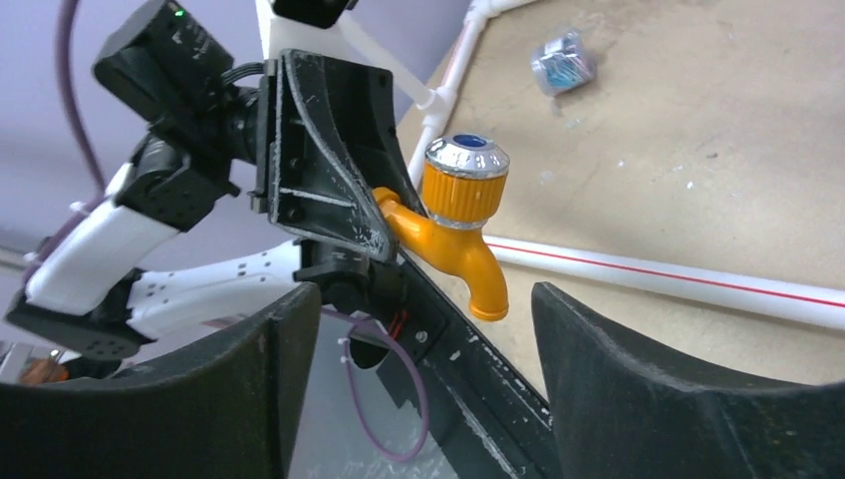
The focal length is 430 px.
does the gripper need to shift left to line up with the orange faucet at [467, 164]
no
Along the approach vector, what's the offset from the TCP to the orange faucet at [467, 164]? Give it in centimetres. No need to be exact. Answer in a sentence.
The remaining forward travel before the fingers are even with the orange faucet at [467, 164] is 6 cm.
